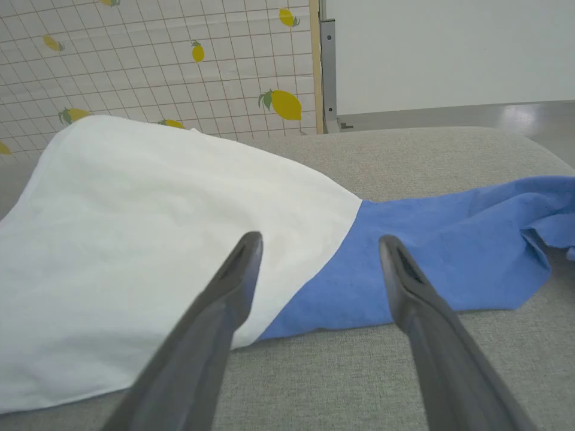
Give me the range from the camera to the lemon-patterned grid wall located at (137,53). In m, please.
0.743m

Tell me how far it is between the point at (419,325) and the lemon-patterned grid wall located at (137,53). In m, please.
0.896m

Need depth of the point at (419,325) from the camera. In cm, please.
7.1cm

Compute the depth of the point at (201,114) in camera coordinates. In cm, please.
84.7cm

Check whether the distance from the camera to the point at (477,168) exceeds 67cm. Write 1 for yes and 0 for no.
0

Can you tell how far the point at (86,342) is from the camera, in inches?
7.2in

